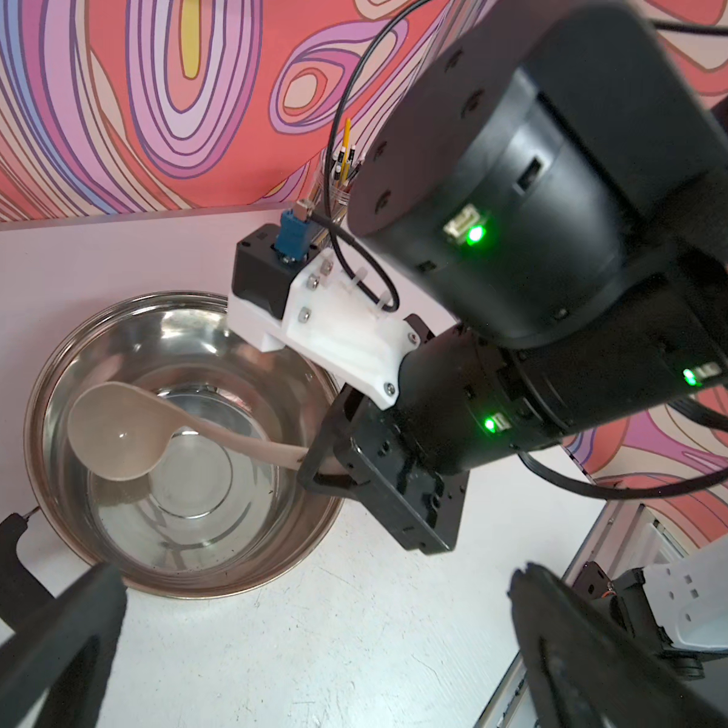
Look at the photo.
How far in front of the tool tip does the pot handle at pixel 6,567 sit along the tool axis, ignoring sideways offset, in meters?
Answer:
Approximately 0.095 metres.
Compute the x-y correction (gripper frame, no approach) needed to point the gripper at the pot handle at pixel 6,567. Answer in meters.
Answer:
You'd move 0.179 metres left and 0.118 metres down.
